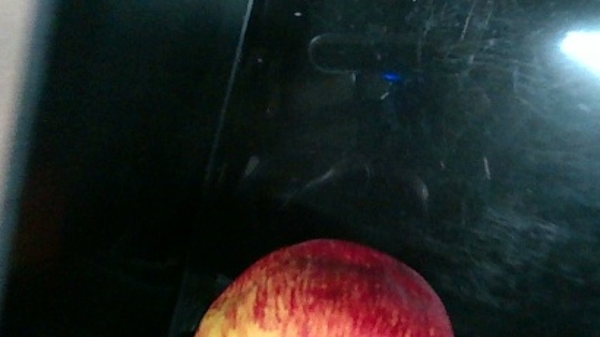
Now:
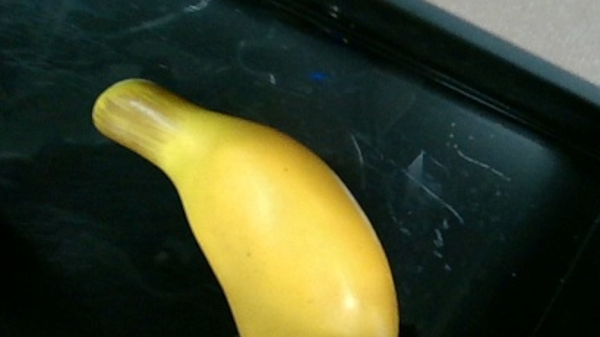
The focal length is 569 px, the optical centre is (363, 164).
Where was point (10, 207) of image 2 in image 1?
[452, 216]
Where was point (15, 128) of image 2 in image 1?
[456, 127]
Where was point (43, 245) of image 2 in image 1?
[488, 254]
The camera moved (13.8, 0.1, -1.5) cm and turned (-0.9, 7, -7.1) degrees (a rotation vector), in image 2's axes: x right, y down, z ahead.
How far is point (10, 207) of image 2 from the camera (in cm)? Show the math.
Same point in image 1: (452, 216)
Lens distortion: small
Corrected for the turn = (452, 216) rotated by (0.9, -7, 7.1) degrees = (375, 213)
Disparity in x = 375 − 10 = 365 px
Pixels from centre = 375 − 363 = 12 px
Depth = (focal length × move right − pixels from centre × move ahead) ÷ disparity = (569 × 13.8 − 12 × (-1.5)) ÷ 365 = (7852.2 − (-18)) ÷ 365 = 7870.2 ÷ 365 = 21.6 cm
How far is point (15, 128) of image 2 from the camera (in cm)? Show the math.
Same point in image 1: (456, 127)
Lens distortion: small
Corrected for the turn = (456, 127) rotated by (0.9, -7, 7.1) degrees = (390, 126)
Disparity in x = 390 − 15 = 375 px
Pixels from centre = 390 − 363 = 27 px
Depth = (focal length × move right − pixels from centre × move ahead) ÷ disparity = (569 × 13.8 − 27 × (-1.5)) ÷ 375 = (7852.2 − (-40.5)) ÷ 375 = 7892.7 ÷ 375 = 21.0 cm
